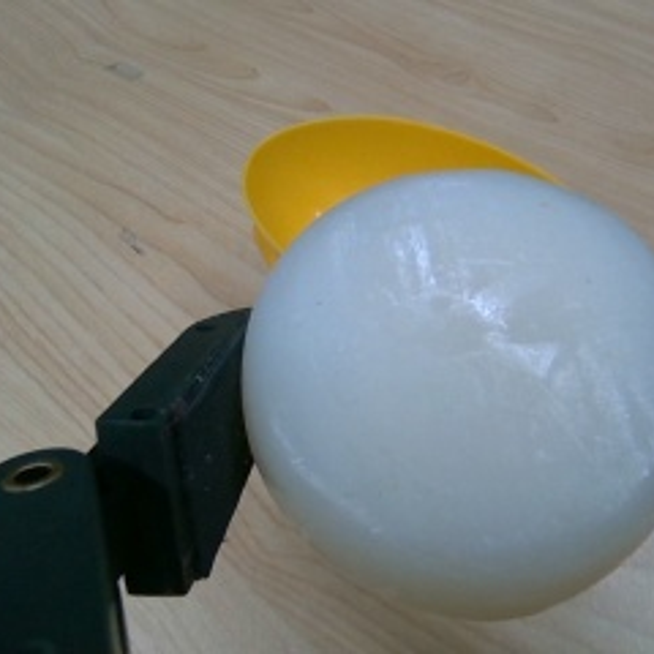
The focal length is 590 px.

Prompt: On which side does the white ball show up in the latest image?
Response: Right

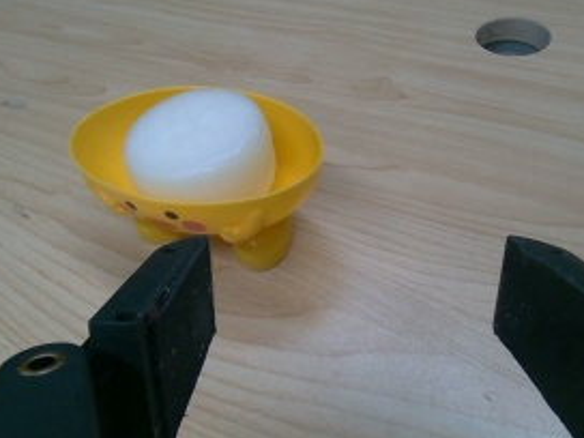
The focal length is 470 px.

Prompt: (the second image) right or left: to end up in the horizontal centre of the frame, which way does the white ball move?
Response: Right

